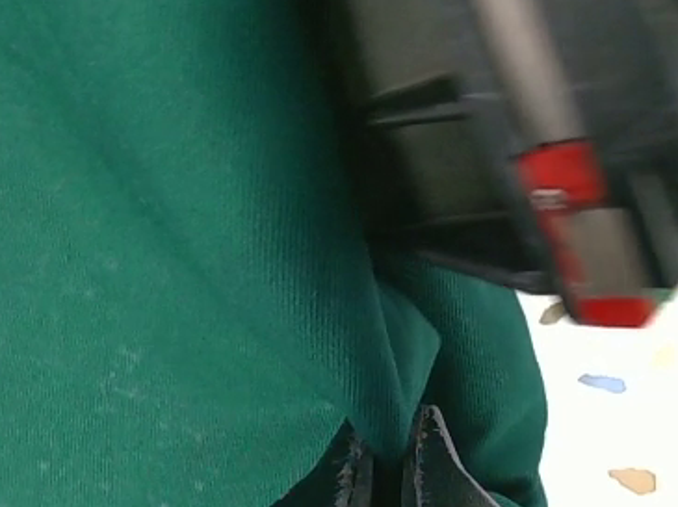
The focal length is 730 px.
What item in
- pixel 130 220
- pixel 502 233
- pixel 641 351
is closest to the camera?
pixel 502 233

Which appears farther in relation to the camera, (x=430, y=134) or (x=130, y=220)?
(x=130, y=220)

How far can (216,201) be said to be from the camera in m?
0.110

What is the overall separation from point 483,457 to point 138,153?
91 mm

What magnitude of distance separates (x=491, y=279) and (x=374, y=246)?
0.124 ft

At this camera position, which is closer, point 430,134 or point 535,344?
point 430,134

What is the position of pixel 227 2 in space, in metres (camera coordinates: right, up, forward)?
(-0.015, 0.035, 0.107)

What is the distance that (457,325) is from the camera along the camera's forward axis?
5.62 inches

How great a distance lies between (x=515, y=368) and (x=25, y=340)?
106 millimetres

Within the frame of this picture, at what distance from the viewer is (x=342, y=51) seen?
0.363ft

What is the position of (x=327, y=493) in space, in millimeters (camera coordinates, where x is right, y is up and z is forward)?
(-1, -32, 95)

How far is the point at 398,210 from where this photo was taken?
12.2cm

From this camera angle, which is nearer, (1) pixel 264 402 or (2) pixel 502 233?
(2) pixel 502 233

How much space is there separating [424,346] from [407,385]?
11 millimetres

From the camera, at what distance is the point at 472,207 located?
10.8cm

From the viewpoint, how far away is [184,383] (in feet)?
0.548

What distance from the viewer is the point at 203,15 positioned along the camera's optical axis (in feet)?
0.352

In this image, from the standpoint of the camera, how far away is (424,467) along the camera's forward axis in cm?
10.3

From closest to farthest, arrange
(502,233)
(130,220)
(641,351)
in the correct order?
(502,233), (130,220), (641,351)

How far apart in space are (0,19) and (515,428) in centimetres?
12.7

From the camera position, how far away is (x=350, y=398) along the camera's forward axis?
0.370 feet

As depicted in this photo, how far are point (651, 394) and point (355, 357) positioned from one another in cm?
14.8

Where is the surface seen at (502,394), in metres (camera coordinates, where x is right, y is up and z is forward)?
(0.034, -0.030, 0.149)
